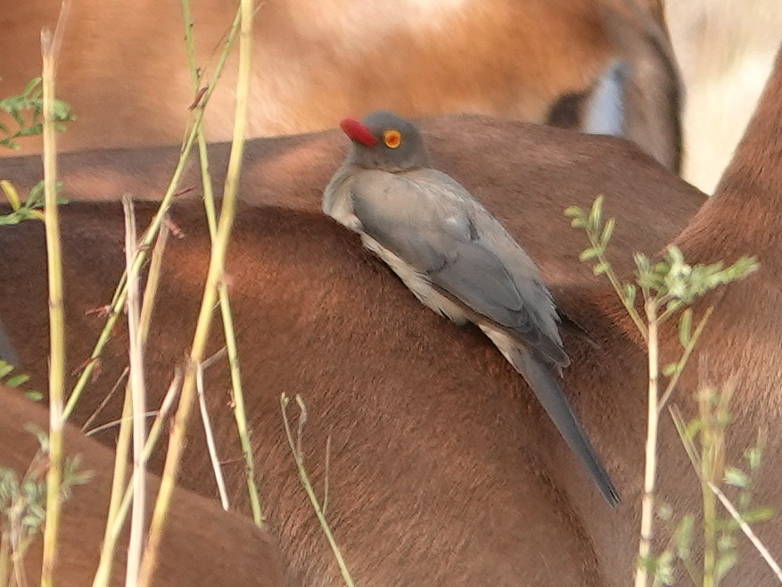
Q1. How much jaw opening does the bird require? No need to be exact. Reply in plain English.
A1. Around 0.05 m, I'd say.

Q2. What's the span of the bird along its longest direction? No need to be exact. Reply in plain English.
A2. Best guess, 0.22 m.

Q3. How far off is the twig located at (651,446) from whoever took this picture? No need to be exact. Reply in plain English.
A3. I'd estimate 0.53 m.

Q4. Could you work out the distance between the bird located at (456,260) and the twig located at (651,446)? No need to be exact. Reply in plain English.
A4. Roughly 0.23 m.

